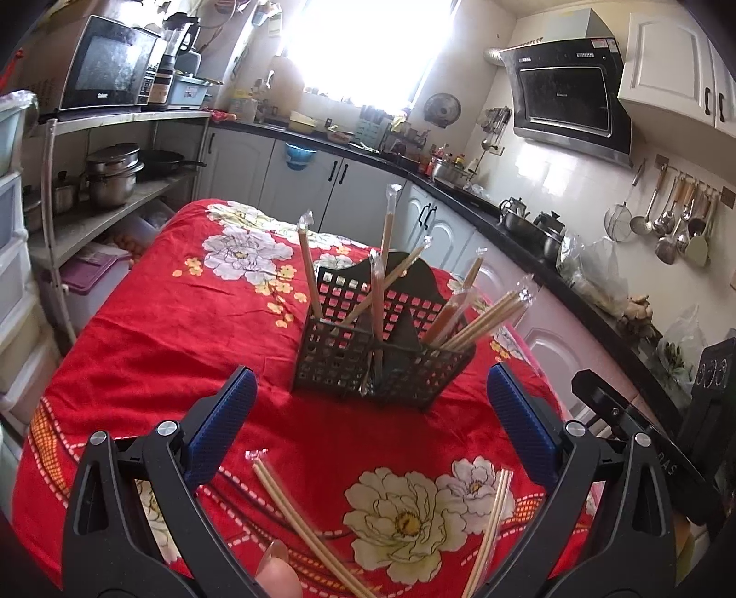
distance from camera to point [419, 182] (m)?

1.439

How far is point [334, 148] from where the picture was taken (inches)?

57.1

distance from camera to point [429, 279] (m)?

0.311

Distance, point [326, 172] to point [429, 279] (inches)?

55.7

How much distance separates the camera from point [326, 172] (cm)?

151.5

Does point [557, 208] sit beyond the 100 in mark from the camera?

no

